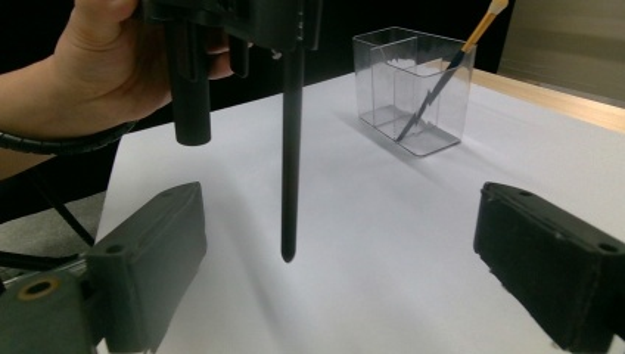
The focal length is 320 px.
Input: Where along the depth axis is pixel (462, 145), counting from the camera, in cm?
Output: 33.2 cm from the camera.
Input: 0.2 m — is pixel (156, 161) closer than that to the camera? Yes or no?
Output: no
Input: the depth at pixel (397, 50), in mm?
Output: Roughly 338 mm.
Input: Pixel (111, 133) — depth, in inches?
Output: Close to 9.5 in.
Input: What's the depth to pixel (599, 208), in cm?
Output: I'd say 23.8 cm.
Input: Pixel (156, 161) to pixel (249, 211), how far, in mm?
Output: Around 180 mm, point to point.
